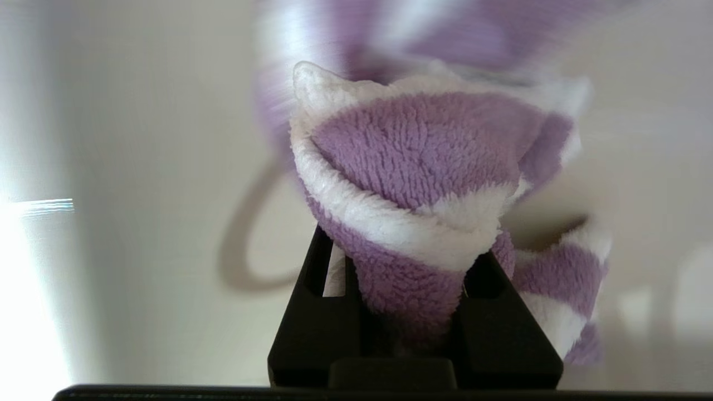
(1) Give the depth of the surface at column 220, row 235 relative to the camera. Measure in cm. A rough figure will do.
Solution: About 18 cm
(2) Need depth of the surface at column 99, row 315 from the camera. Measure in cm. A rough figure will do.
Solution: About 20 cm
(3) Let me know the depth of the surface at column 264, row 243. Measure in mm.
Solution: About 181 mm
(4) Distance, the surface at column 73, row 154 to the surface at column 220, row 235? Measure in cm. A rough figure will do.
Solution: About 8 cm
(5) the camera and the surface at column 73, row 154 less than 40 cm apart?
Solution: Yes
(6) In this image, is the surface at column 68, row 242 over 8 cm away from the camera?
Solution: Yes
